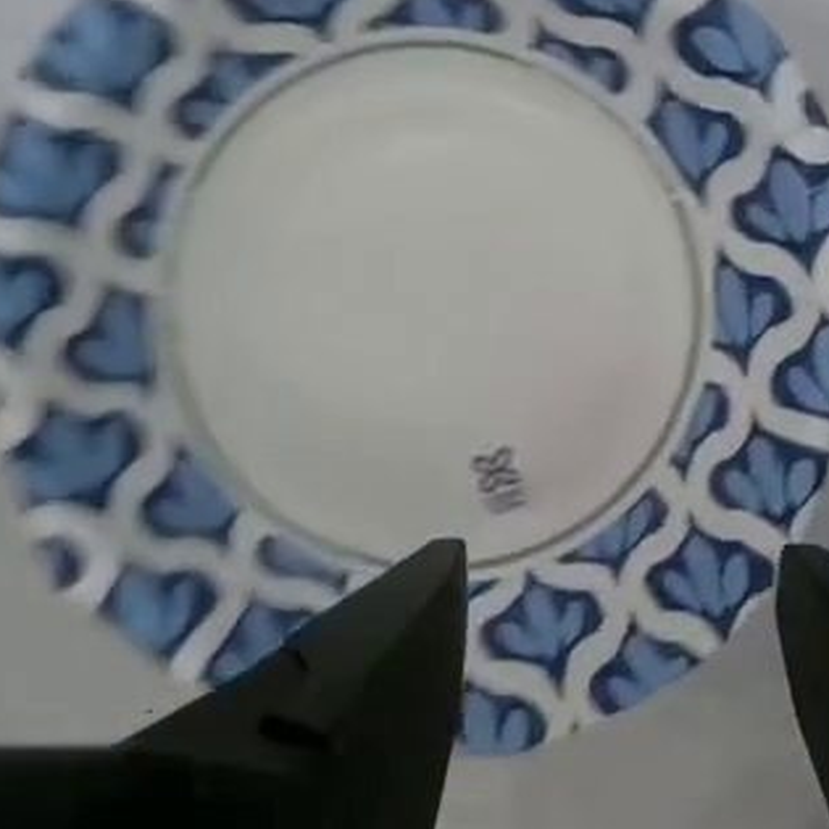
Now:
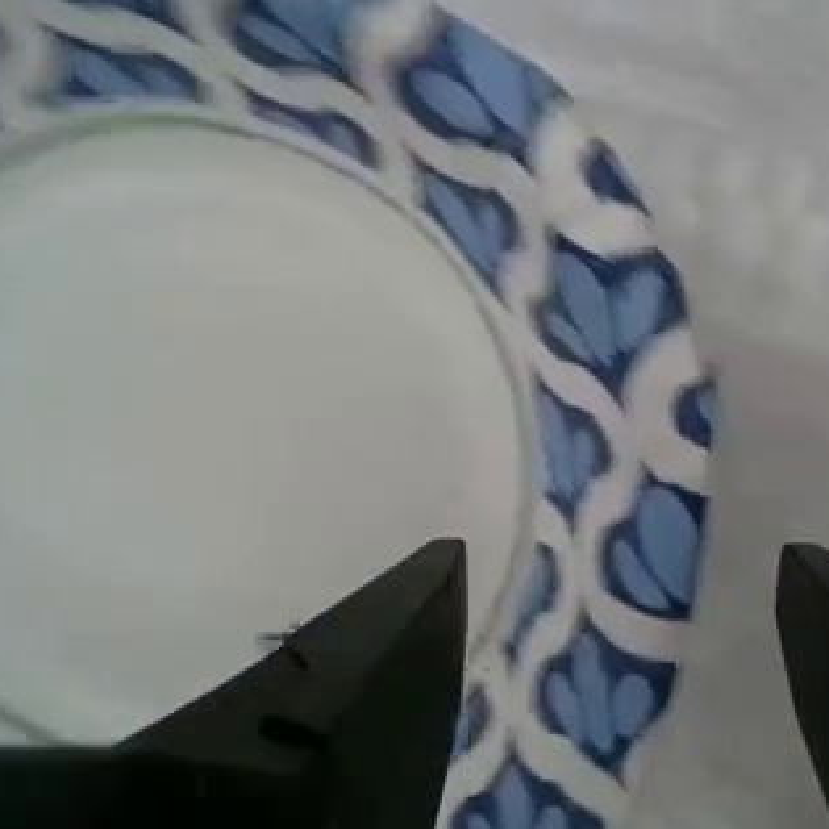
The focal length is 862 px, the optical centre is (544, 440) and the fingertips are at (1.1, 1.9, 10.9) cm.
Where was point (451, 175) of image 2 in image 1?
[692, 101]
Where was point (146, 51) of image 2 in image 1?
out of view
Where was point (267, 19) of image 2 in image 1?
out of view
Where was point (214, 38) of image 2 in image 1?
out of view
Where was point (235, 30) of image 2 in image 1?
out of view
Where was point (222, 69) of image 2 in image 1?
[530, 11]
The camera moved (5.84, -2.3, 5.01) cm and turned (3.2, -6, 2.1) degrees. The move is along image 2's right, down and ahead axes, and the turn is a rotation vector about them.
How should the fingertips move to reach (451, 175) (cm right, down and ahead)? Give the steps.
Same point in image 1: (692, 101)
Lens distortion: small
Without the rotation = (692, 101) rotated by (-3.2, 6, -2.1) degrees = (771, 142)
Parallax in x = 771 - 451 = 320 px
Pixels from centre = 771 - 544 = 227 px
Depth = (focal length * move right - pixels from centre * move ahead) / parallax = (862 * 5.84 - 227 * 5.01) / 320 = (5034.08 - 1137.27) / 320 = 3896.81 / 320 = 12.2 cm
Right of the camera = (x - centre x) * depth / focal length = (451 - 544) * 12.2 / 862 = -1.3 cm
Down from the camera = (y - centre y) * depth / focal length = (175 - 440) * 12.2 / 862 = -3.8 cm
From the fingertips = (right, down, depth) - fingertips = (-1.3, -3.8, 12.2) - (1.1, 1.9, 10.9) = (-2.4, -5.7, 1.3) cm
Between the fingers? no
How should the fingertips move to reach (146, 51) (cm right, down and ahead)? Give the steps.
Same point in image 1: out of view, so can't triangulate
Depth ≈ 12.1 cm
Right of the camera = (x - centre x) * depth / focal length = (146 - 544) * 12.1 / 862 = -5.6 cm
Down from the camera = (y - centre y) * depth / focal length = (51 - 440) * 12.1 / 862 = -5.5 cm
From the fingertips = (right, down, depth) - fingertips = (-5.6, -5.5, 12.1) - (1.1, 1.9, 10.9) = (-6.7, -7.4, 1.2) cm
Between the fingers? no
